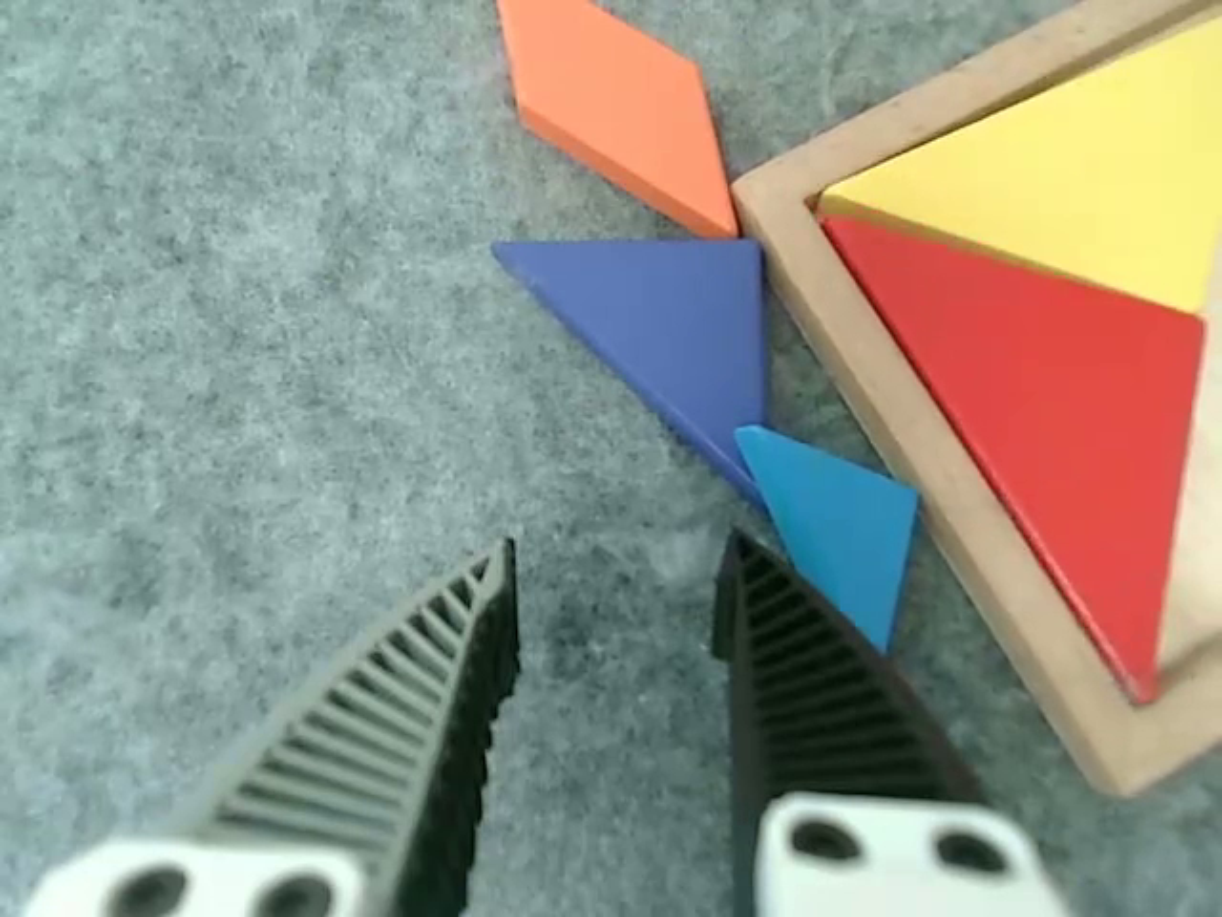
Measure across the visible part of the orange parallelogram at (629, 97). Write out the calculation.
Physical span ≈ 2.7 cm
Opposite edges: (587, 165), (663, 44)
Apparent span = sqrt((663 - 587)^2 + (165 - 44)^2) = 143 px
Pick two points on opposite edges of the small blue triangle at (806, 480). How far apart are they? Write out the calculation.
Physical span ≈ 3.4 cm
Opposite edges: (752, 426), (902, 576)
Apparent span = sqrt((902 - 752)^2 + (576 - 426)^2) = 212 px
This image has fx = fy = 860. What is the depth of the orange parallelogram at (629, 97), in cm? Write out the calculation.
Distance from the camera = focal length * physical span / apparent span = 860 * 2.7 / 143 = 16.2 cm
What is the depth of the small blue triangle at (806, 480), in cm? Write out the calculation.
Distance from the camera = focal length * physical span / apparent span = 860 * 3.4 / 212 = 13.8 cm
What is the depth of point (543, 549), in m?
0.15
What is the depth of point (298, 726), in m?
0.09
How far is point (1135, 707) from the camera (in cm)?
13.4
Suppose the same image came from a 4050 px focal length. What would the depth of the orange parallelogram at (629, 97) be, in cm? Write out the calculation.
Distance from the camera = focal length * physical span / apparent span = 4050 * 2.7 / 143 = 76.5 cm
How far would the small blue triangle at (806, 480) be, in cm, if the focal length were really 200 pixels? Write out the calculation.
Distance from the camera = focal length * physical span / apparent span = 200 * 3.4 / 212 = 3.2 cm
